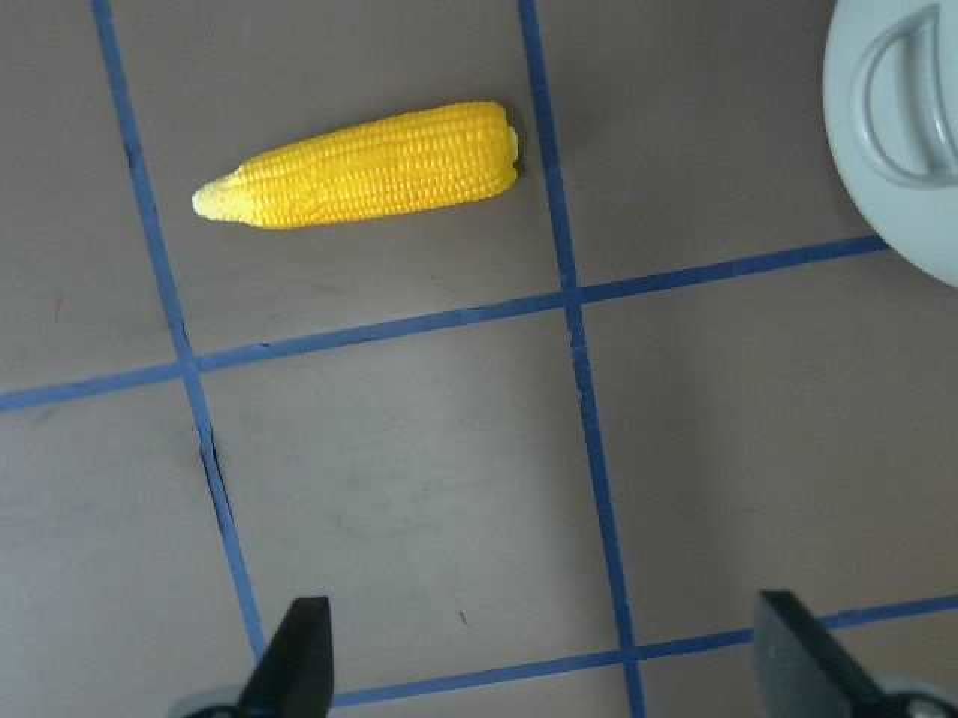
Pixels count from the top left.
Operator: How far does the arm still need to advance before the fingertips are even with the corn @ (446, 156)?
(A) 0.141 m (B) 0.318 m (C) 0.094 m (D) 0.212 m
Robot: (D) 0.212 m
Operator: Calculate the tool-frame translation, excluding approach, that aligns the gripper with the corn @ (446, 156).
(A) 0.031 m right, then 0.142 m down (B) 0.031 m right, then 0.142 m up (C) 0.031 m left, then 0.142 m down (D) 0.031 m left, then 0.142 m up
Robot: (D) 0.031 m left, then 0.142 m up
